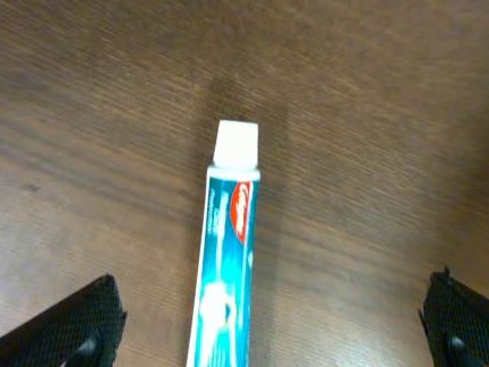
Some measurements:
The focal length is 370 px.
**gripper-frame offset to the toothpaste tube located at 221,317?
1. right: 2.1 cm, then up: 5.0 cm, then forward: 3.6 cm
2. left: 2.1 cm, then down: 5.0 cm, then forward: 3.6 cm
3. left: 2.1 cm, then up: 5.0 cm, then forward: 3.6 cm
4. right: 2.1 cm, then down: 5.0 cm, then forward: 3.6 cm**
2

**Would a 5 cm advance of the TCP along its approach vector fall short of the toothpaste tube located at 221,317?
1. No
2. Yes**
1

